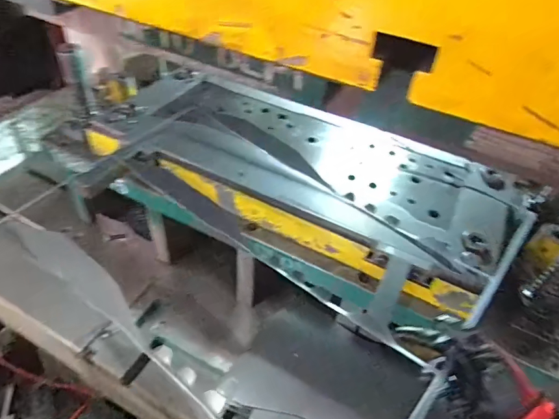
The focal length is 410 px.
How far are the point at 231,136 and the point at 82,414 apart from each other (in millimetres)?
1179

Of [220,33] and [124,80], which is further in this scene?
[124,80]

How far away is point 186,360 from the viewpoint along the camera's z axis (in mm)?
765

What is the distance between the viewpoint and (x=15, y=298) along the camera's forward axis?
119.2 centimetres

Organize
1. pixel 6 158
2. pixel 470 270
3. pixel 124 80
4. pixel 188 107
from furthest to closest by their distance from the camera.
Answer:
pixel 6 158 > pixel 124 80 > pixel 188 107 > pixel 470 270

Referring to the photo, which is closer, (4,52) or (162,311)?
(162,311)

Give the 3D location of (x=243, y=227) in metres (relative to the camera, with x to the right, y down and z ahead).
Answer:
(-0.065, 0.033, 0.724)

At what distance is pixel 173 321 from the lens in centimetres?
81.4

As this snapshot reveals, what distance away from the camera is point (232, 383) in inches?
25.83

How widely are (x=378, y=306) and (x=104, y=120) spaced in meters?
0.587

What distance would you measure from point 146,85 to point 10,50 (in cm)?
59.5

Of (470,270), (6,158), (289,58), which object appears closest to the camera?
(289,58)

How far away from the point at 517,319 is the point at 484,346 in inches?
7.70

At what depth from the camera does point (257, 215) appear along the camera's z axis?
0.702 metres

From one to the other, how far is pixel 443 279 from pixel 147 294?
23.67 inches

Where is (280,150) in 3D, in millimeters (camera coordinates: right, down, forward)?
(1, -105, 735)

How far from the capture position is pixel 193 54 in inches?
15.54

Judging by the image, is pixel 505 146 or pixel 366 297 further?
pixel 366 297

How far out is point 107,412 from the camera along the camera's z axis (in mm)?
1337

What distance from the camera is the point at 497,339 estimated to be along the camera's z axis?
1.999 ft

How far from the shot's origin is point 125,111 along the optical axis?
0.786 m

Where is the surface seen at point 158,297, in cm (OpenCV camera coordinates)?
(-26.2, 19.0, 87.9)

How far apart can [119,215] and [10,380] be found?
1.050 m
